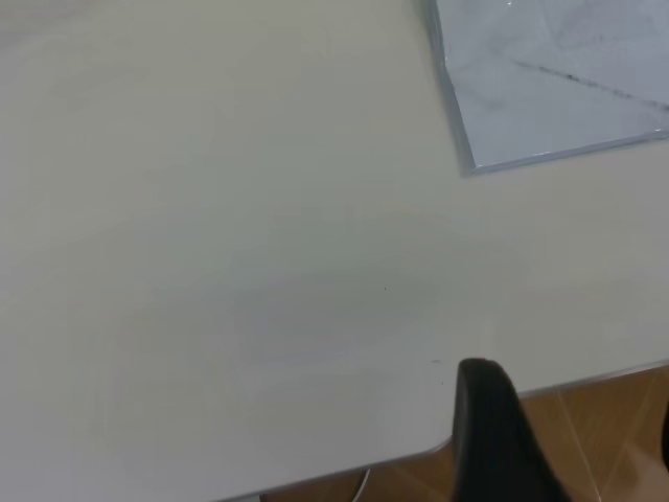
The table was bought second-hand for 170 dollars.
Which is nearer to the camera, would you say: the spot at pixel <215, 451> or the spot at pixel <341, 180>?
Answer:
spot at pixel <215, 451>
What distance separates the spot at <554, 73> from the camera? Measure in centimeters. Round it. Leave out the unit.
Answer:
56
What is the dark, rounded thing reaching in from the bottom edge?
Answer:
A gripper finger
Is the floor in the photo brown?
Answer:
Yes, the floor is brown.
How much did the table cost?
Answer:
170 dollars
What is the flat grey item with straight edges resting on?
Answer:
It is resting on the white tabletop.
